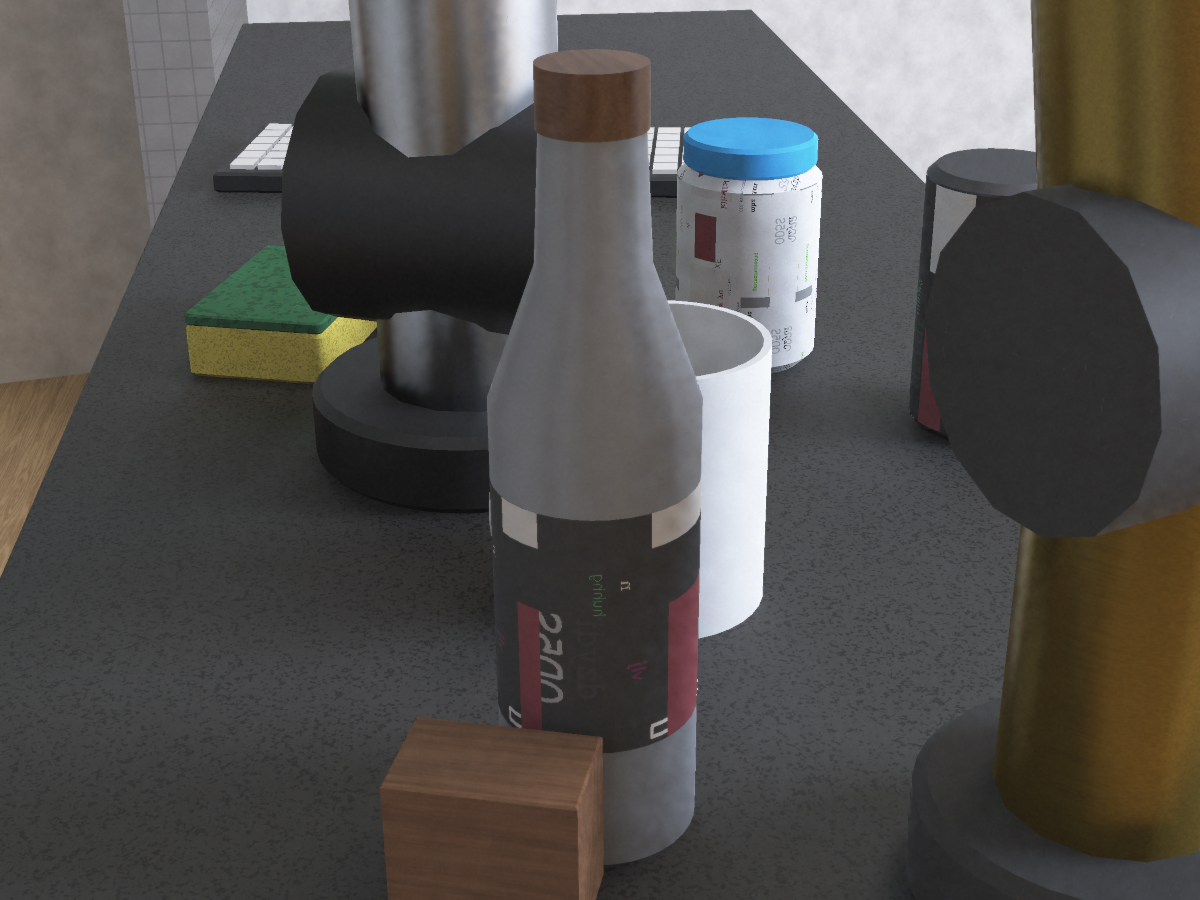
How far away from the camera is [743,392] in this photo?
0.584m

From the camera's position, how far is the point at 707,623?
0.615 meters

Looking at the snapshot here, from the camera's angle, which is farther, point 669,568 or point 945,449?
point 945,449

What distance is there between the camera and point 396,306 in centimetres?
70.3

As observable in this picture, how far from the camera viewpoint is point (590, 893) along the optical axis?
0.475 meters

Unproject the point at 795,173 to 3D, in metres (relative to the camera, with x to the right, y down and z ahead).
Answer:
(0.093, -0.131, 0.801)

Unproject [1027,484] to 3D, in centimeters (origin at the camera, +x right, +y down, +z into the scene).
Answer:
(10.4, 0.8, 40.9)

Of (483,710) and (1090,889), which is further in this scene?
(483,710)

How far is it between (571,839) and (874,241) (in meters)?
0.651

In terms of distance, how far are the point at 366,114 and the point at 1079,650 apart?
0.382 m

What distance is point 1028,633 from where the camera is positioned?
17.42 inches

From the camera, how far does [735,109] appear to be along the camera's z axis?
1337 millimetres

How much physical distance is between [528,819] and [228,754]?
0.145m

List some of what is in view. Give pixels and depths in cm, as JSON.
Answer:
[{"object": "jar", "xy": [752, 226], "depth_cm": 80.2}, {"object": "block", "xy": [493, 814], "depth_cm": 45.1}]

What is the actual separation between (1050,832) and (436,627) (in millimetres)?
252

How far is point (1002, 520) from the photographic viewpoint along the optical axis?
2.290ft

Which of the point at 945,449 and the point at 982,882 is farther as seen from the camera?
the point at 945,449

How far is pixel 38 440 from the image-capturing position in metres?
2.841
